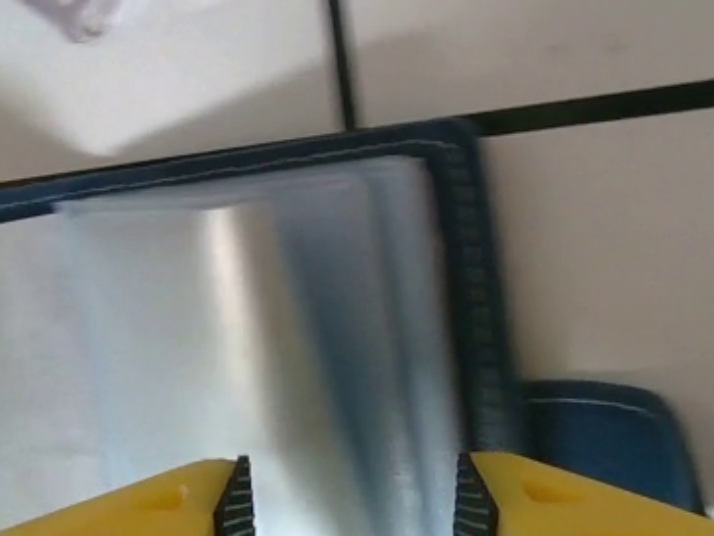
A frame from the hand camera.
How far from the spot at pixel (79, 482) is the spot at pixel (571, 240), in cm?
9.7 cm
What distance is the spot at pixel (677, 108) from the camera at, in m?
0.107 m
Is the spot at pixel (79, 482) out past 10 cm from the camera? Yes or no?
yes
